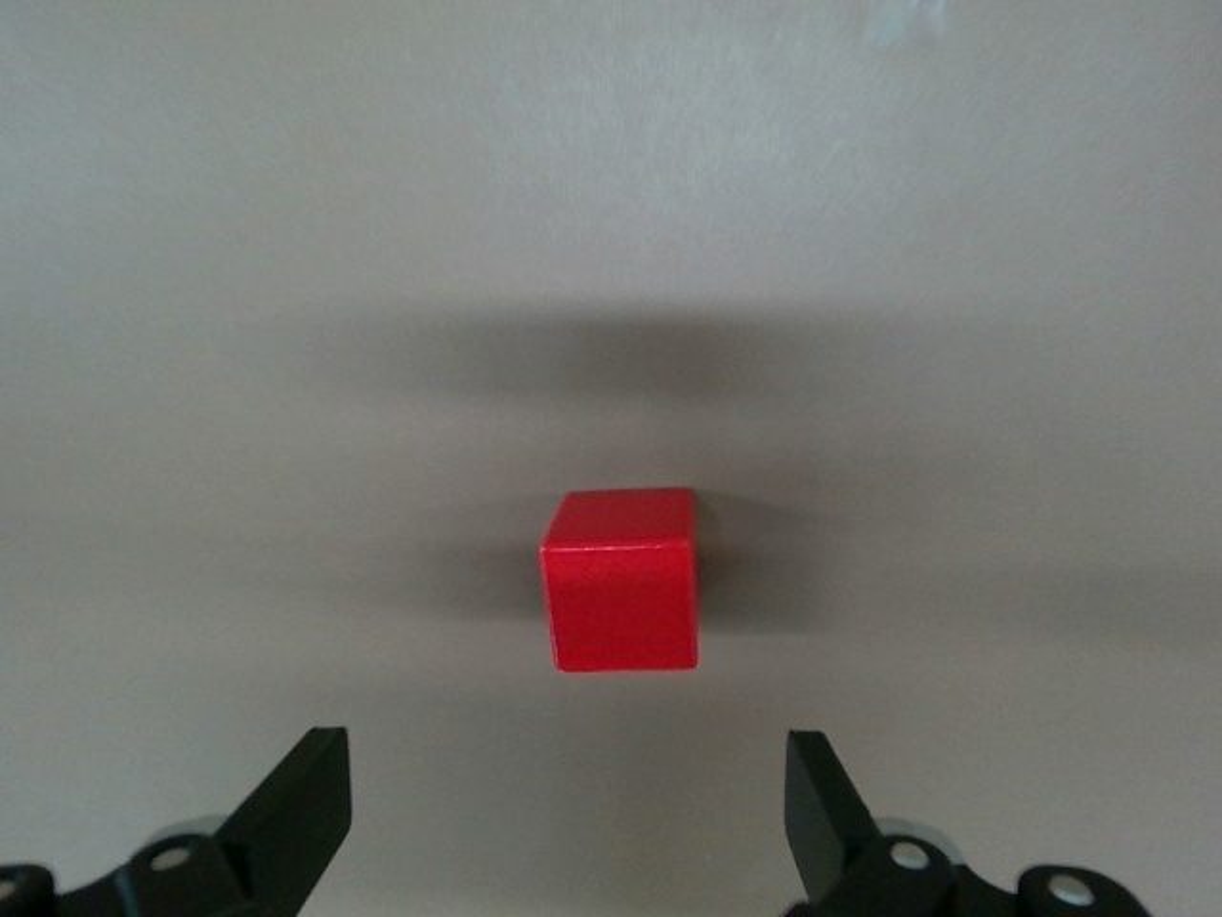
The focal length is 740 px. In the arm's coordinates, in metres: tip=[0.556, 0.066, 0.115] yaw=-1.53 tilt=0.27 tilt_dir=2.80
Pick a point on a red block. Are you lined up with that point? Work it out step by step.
Red block: pixel (617, 554)
Where the gripper would land: (610, 573)
Gap right in the image ≈ 0.002 m
Gap up in the image ≈ 0.007 m
Image right, in the arm's axes = (cos(yaw), sin(yaw)) = (cos(-1.53), sin(-1.53)) = (0.041, -0.999)
Image up, in the arm's axes = (-sin(yaw), cos(yaw)) = (0.999, 0.041)
Move = gap right × image right + gap up × image up = 0.002 × (0.041, -0.999) + 0.007 × (0.999, 0.041) = (0.007, -0.002) m
Goal = tip + move = (0.556, 0.066) + (0.007, -0.002) = (0.563, 0.064) m
Length of the move = √(0.007² + (-0.002)²) = 0.007 m
Lined up (within 0.02 m)? 0.007 < 0.02, so yes
